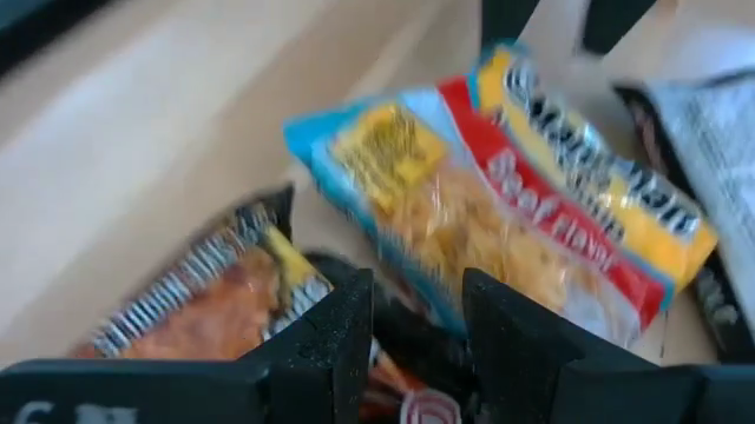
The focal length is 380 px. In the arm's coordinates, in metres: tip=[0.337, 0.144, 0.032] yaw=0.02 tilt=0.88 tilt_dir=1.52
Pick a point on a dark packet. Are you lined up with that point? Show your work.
Dark packet: at (395, 371)
Going straight down, the gripper lands at: (407, 301)
Error right in the picture ≈ -0.004 m
Error up in the picture ≈ -0.022 m
Picture right, in the arm's axes = (cos(yaw), sin(yaw)) = (cos(0.02), sin(0.02)) = (1.000, 0.020)
Picture up, in the arm's axes = (-sin(yaw), cos(yaw)) = (-0.020, 1.000)
Move = error right · picture right + error up · picture up = -0.004 · (1.000, 0.020) + (-0.022) · (-0.020, 1.000) = (-0.004, -0.022) m
New position = tip + move = (0.337, 0.144) + (-0.004, -0.022) = (0.333, 0.122) m
Length of the move = √((-0.004)² + (-0.022)²) = 0.022 m
Lined up (within 0.02 m)? 0.022 ≥ 0.02, so no
